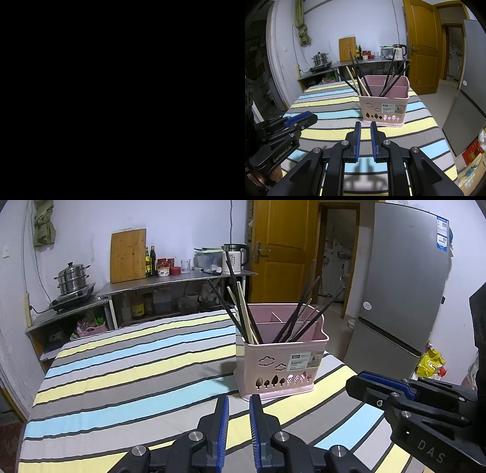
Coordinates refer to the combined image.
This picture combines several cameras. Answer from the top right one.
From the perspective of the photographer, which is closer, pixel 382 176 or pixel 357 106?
pixel 382 176

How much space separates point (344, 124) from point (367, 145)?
12.3 cm

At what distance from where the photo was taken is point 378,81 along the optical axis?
31.8 centimetres

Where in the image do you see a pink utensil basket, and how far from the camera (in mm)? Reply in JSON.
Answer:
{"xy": [383, 108], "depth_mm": 262}

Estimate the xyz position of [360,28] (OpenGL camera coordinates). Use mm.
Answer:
(-68, 1280, -1281)

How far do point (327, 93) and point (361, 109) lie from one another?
0.35 metres

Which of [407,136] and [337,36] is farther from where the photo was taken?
[337,36]

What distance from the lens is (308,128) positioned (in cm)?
31.6

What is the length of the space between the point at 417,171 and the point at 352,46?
1.70 meters

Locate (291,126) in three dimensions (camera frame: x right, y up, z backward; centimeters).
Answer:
(-10.2, -3.6, -9.6)

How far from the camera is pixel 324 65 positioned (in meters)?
1.23

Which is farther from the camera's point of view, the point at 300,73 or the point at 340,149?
the point at 300,73

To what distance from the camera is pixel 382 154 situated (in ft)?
0.22

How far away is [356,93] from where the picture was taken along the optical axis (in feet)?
1.63

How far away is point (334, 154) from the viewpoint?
0.06m

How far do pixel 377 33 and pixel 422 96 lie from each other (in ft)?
4.86

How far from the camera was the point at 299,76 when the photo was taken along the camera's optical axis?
1232 millimetres

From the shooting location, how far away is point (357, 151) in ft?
0.24
